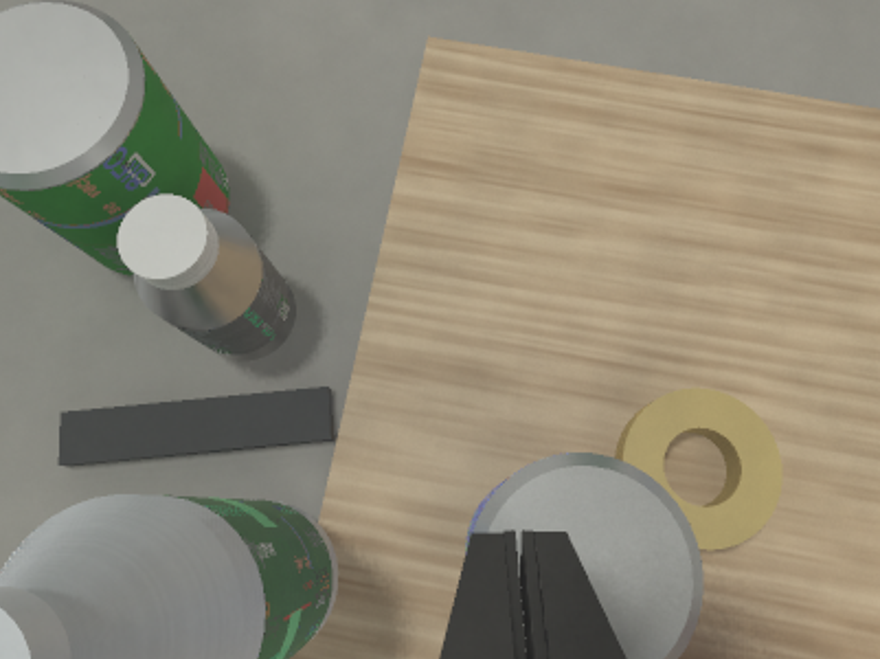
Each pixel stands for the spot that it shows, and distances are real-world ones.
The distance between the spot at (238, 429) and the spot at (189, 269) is 0.10 m.
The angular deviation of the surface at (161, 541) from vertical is 25°.
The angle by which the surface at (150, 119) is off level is 90°.
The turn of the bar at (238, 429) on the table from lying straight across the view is 5°.
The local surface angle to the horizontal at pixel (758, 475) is 0°.
